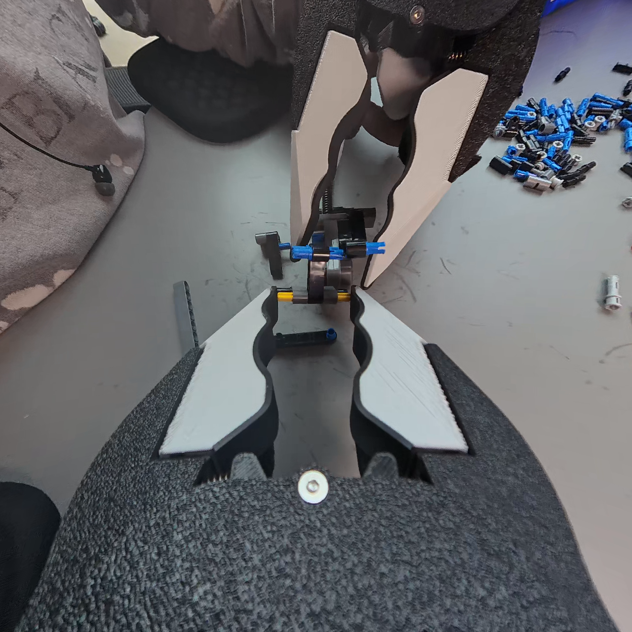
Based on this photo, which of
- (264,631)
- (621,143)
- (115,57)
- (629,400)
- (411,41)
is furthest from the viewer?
(115,57)

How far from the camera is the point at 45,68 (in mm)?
166

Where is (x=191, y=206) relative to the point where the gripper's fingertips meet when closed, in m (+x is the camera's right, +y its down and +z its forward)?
(-0.104, -0.077, 0.069)

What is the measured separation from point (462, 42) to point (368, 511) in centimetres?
17.6

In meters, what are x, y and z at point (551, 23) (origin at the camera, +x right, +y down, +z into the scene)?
(0.254, -0.315, 0.286)

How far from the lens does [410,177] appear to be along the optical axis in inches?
4.98

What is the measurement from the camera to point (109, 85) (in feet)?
0.950

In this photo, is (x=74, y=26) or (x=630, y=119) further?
(x=630, y=119)

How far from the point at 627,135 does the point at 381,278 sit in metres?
0.244

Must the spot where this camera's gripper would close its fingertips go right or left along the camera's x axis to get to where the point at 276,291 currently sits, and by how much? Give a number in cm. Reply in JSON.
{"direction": "left", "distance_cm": 2.1}

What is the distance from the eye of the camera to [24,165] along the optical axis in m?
0.172

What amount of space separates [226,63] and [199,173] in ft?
0.400

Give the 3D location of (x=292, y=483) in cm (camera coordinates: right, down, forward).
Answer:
(-0.5, 3.3, 5.2)

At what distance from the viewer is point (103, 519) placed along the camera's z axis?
50 mm

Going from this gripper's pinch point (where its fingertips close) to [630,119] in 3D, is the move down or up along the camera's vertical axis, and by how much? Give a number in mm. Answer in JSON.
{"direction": "up", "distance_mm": 152}

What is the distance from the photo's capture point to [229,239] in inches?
8.18

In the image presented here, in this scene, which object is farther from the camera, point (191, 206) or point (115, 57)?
point (115, 57)

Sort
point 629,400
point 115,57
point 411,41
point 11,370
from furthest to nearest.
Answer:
point 115,57 > point 11,370 > point 629,400 > point 411,41

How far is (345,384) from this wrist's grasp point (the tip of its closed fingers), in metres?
0.061

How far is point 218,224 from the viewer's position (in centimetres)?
21.4

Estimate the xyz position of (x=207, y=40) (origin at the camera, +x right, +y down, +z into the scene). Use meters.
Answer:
(-0.098, -0.249, 0.240)

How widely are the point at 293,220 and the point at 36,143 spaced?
182 mm

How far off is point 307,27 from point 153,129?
0.218 metres

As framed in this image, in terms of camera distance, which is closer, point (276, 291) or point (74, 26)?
point (276, 291)

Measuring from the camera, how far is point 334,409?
0.159m

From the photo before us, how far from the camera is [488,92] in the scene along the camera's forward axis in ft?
0.367

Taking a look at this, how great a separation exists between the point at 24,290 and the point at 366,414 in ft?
0.827
